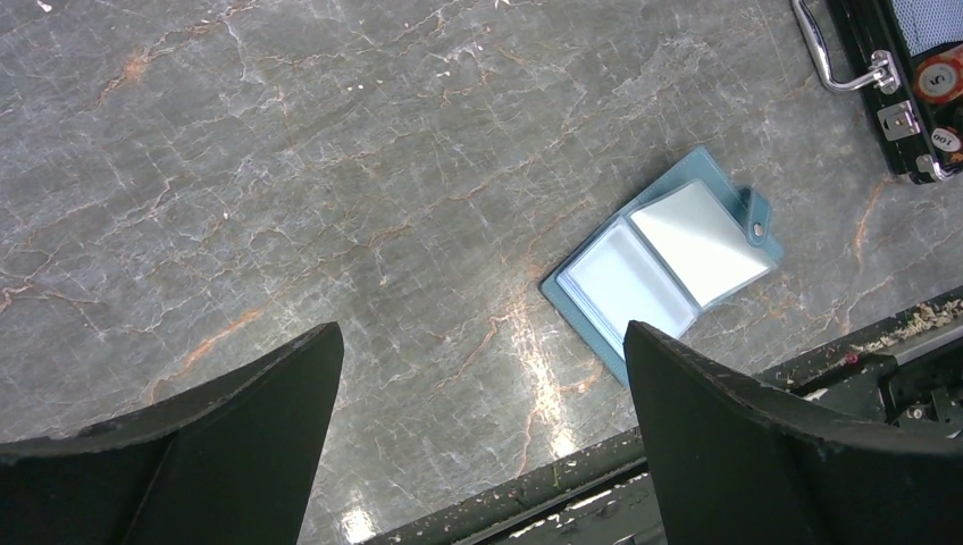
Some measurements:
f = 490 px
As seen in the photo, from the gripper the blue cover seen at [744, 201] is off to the right.
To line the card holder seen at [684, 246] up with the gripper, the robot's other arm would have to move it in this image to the left.
